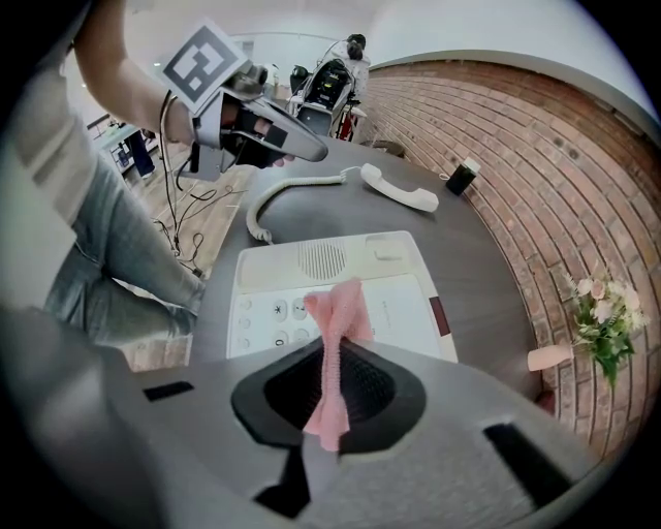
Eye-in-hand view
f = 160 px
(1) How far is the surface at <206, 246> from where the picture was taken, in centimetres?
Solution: 95.0 centimetres.
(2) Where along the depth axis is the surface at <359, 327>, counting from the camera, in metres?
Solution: 0.113 metres.
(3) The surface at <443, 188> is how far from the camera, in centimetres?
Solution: 52.1 centimetres.
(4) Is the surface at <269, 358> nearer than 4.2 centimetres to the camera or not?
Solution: No.
